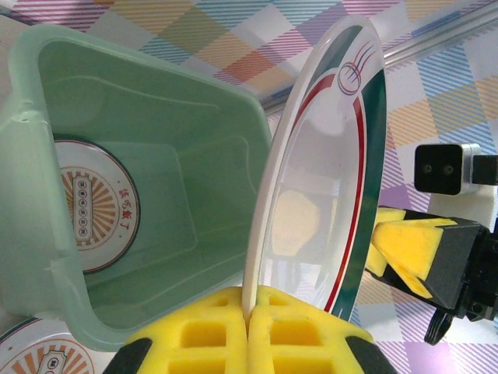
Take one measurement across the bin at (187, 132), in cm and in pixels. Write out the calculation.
Actual span ~ 26.1 cm
Opposite edges: (87, 346), (148, 56)
Span in pixels = sqrt((148 - 87)**2 + (346 - 56)**2) = 296 px
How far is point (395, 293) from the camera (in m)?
0.70
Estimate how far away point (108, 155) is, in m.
0.43
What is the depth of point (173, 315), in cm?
7.1
